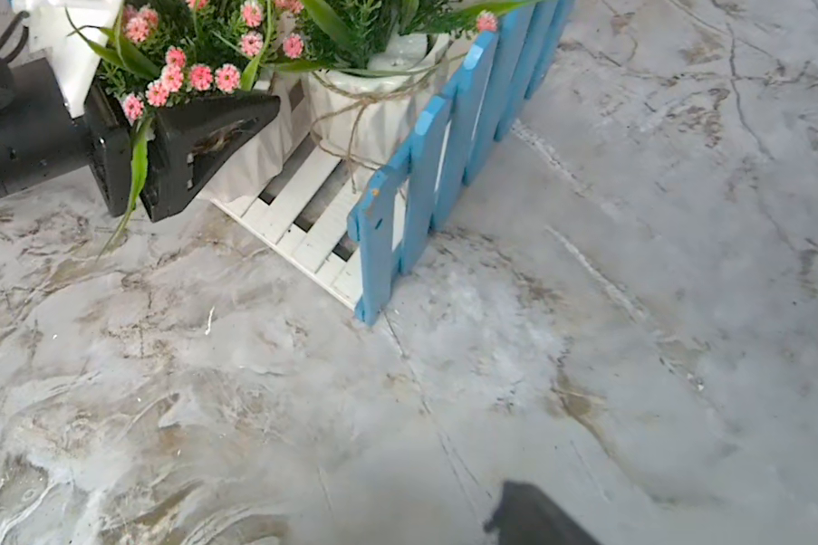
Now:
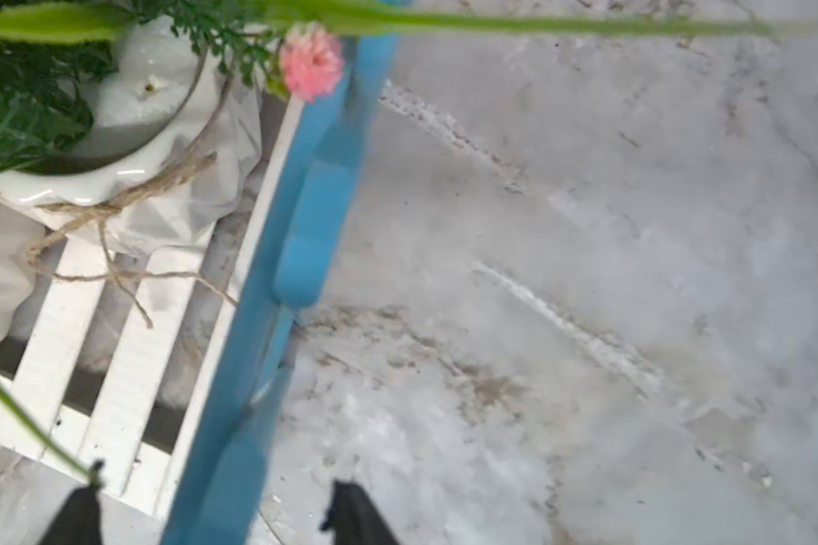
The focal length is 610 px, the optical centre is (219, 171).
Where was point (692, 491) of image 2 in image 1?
[651, 378]
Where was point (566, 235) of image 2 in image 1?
[607, 226]
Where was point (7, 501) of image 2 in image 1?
[244, 270]
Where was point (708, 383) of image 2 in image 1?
[677, 326]
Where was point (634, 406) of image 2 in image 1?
[626, 324]
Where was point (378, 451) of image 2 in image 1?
[462, 305]
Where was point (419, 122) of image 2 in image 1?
[532, 146]
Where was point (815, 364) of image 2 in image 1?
[749, 334]
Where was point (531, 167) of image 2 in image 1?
[594, 186]
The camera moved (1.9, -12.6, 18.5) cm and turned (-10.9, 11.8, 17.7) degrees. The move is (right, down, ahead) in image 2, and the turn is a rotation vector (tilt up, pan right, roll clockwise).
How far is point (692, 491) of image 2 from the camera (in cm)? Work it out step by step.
Match in image 1: (651, 378)
Lens distortion: small, but non-square pixels can throw off triangulation
Depth ≈ 20.0 cm
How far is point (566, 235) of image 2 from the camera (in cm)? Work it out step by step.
Match in image 1: (607, 226)
Lens distortion: small
Corrected for the turn = (607, 226) rotated by (10.9, -11.8, -17.7) degrees = (437, 19)
Shift in y = 19 - 235 = -216 px
Pixels from centre = 19 - 171 = -152 px
Depth = (focal length × move down - pixels from centre × move ahead) / shift = (610 × (-12.6) - (-152) × 18.5) / (-216) = (-7686 - (-2812)) / (-216) = -4874 / (-216) = 22.6 cm
